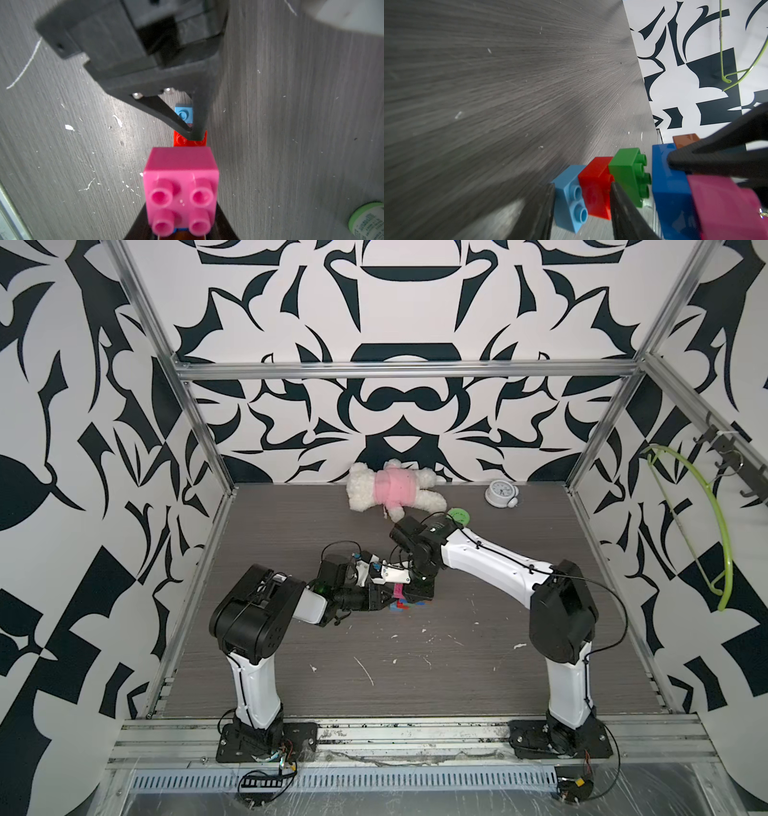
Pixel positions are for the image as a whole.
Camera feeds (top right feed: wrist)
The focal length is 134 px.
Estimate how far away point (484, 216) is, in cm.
6.5
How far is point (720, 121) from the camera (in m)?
0.524
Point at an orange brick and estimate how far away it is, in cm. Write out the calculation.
Pixel: (685, 140)
Endpoints: (674, 143), (696, 134)
Size in the image = sqrt((696 - 674)^2 + (143 - 134)^2) = 24 px
Actual size: about 2.1 cm
Depth = focal length * actual size / size in the image = 134 * 2.1 / 24 = 11.7 cm
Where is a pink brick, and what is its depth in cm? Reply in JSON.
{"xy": [725, 203], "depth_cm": 5.5}
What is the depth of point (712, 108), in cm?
51.8
